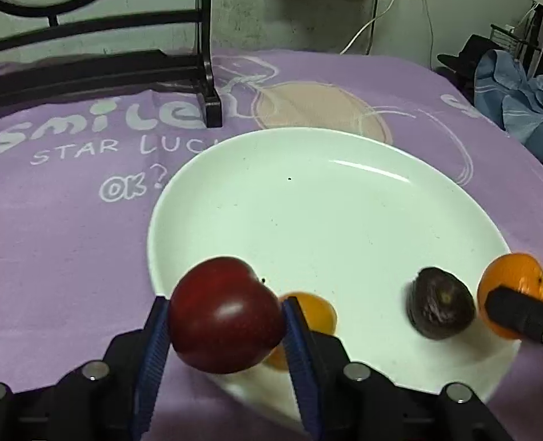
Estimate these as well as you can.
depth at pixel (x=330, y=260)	24 centimetres.
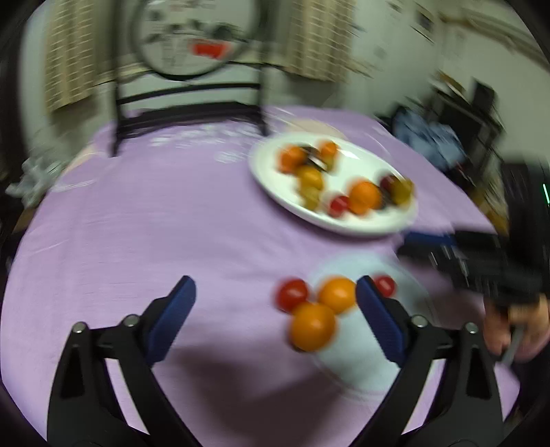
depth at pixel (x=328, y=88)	105 centimetres.
